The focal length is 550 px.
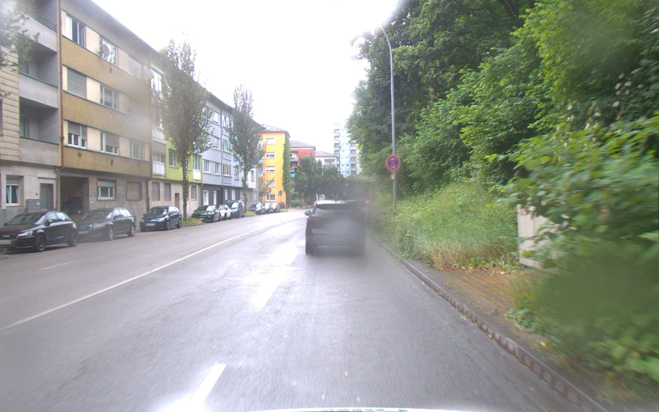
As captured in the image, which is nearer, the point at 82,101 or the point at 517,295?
the point at 517,295

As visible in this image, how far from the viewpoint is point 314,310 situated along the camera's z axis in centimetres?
817

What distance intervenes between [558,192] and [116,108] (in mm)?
38264

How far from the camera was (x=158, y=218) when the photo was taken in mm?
34363

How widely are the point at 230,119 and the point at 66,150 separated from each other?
3608 centimetres

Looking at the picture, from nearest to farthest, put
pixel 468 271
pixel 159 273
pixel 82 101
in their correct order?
pixel 468 271 → pixel 159 273 → pixel 82 101

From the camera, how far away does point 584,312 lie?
4.88m

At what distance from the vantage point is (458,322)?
746 centimetres

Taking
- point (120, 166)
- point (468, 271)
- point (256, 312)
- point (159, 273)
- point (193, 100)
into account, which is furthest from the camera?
point (193, 100)

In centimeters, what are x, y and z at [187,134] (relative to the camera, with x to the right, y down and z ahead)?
(-1116, -492, 4185)

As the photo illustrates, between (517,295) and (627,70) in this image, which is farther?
(627,70)

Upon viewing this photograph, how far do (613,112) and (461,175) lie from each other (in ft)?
40.0

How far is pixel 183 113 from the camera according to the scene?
41842 mm

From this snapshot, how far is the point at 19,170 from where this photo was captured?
87.6 feet

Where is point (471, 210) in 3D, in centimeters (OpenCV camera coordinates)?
(410, 22, 1666)

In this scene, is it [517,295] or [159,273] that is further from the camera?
[159,273]

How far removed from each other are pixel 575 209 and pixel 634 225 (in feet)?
2.56

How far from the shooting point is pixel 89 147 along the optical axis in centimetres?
3372

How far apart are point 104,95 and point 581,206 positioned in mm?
36532

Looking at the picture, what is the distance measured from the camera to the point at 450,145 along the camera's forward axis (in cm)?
2679

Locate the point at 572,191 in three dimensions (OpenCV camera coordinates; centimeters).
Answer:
(195, -9, 454)

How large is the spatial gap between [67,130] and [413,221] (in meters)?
22.3

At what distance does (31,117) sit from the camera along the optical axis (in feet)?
96.7
